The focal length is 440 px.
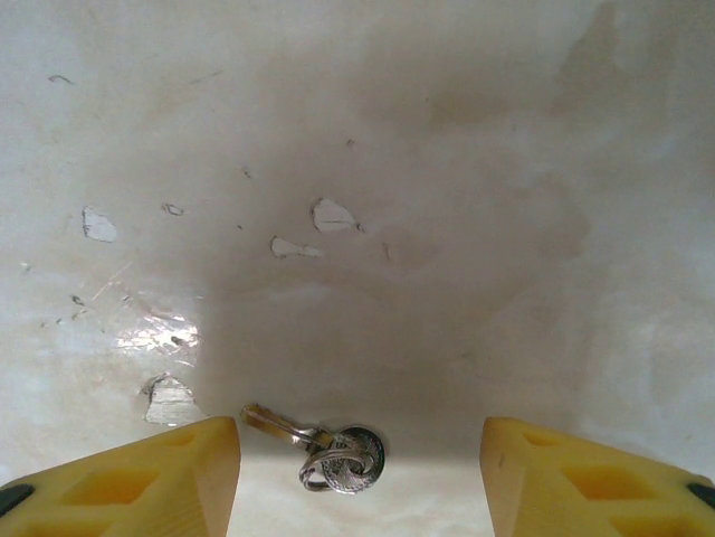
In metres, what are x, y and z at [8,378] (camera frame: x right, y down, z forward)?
(-0.080, 0.024, 0.099)

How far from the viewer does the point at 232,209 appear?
8.7 cm

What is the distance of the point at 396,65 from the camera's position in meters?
0.078

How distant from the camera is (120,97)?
8.1 centimetres

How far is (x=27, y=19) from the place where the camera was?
0.257ft

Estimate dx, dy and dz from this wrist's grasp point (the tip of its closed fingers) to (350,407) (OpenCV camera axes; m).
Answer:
(-0.002, -0.005, 0.005)

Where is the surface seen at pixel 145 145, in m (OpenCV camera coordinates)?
(-0.041, -0.024, 0.084)

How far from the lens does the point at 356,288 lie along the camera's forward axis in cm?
9.0

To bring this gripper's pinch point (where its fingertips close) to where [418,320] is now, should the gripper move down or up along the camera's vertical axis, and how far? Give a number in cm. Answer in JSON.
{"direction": "up", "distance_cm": 2.5}

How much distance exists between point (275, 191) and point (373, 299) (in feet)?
0.095

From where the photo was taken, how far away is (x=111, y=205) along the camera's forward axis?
0.286ft

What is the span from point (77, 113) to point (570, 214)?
0.315 feet

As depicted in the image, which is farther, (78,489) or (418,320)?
(418,320)

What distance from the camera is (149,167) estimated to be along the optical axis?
8.5 centimetres

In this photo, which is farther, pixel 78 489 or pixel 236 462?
pixel 236 462

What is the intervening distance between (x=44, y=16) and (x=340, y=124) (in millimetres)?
56

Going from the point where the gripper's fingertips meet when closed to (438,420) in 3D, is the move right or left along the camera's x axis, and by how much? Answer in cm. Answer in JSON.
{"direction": "right", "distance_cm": 1.7}

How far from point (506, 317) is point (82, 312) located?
9.0cm

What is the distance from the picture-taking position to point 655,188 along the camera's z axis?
0.082 metres

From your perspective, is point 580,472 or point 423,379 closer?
point 580,472

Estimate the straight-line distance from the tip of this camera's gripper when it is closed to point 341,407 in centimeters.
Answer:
0.8

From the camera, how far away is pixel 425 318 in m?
0.091

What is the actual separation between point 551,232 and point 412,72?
0.132ft

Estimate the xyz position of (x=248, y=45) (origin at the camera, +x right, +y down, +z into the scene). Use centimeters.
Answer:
(-2.0, -4.1, 7.8)

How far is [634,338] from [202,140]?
0.314 ft
